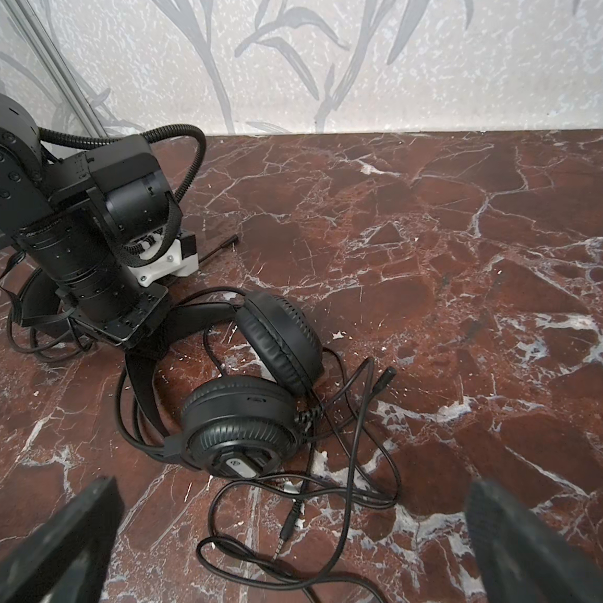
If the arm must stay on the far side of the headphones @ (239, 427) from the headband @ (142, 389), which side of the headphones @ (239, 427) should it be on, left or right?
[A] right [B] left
A
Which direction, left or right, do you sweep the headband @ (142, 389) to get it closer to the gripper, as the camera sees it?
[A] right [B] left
A
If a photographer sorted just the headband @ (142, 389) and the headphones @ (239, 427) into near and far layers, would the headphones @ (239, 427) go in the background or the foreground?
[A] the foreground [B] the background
A
